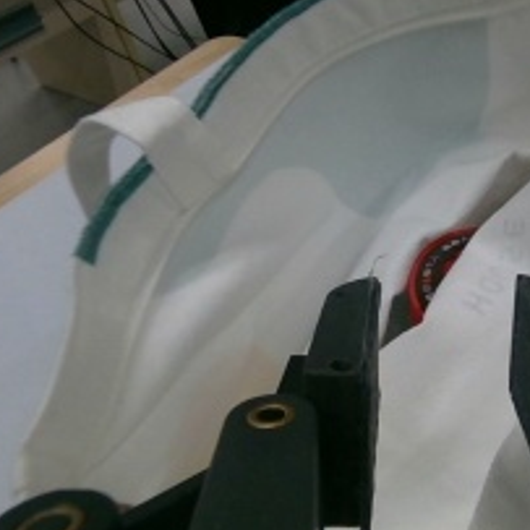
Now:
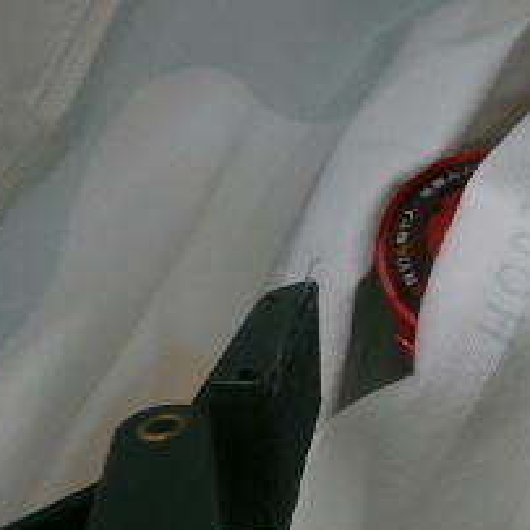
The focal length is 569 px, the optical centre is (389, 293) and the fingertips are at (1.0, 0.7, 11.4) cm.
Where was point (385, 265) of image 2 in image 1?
[414, 287]
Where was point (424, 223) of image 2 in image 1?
[441, 264]
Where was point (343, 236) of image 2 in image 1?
[393, 258]
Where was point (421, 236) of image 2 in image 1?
[440, 272]
